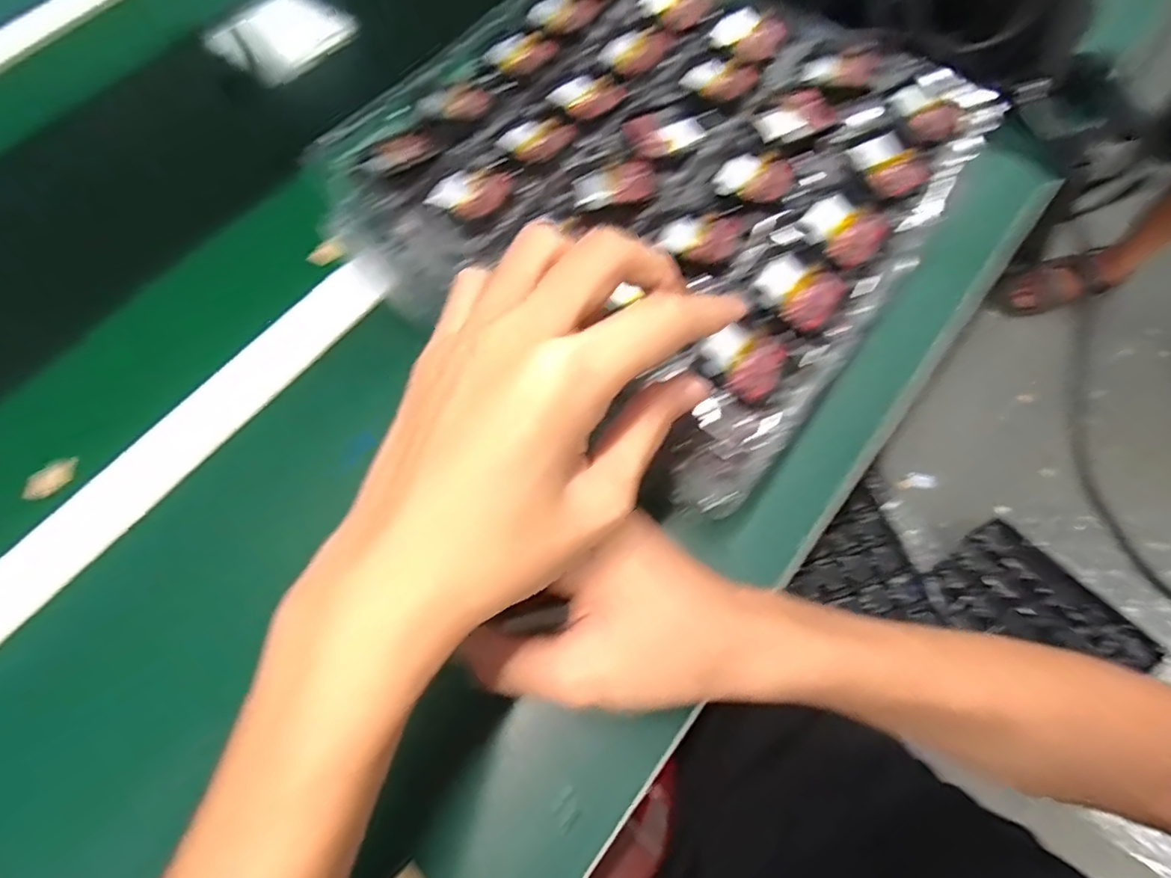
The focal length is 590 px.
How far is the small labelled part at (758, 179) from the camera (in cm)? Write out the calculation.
Edges: (712, 179), (793, 181)
Physical size ~ 4.3 cm
Size in pixels = sqrt((793 - 712)**2 + (181 - 179)**2) = 81 px
Distance from the camera = focal length * physical size / size in pixels = 590 * 4.3 / 81 = 31.3 cm
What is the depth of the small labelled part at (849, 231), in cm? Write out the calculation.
Edges: (817, 200), (875, 256)
Physical size ~ 4.0 cm
Size in pixels = sqrt((875 - 817)**2 + (256 - 200)**2) = 81 px
Distance from the camera = focal length * physical size / size in pixels = 590 * 4.0 / 81 = 29.1 cm
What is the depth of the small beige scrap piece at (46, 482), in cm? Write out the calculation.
Edges: (21, 499), (78, 460)
Physical size ~ 4.0 cm
Size in pixels = sqrt((78 - 21)**2 + (499 - 460)**2) = 69 px
Distance from the camera = focal length * physical size / size in pixels = 590 * 4.0 / 69 = 34.2 cm
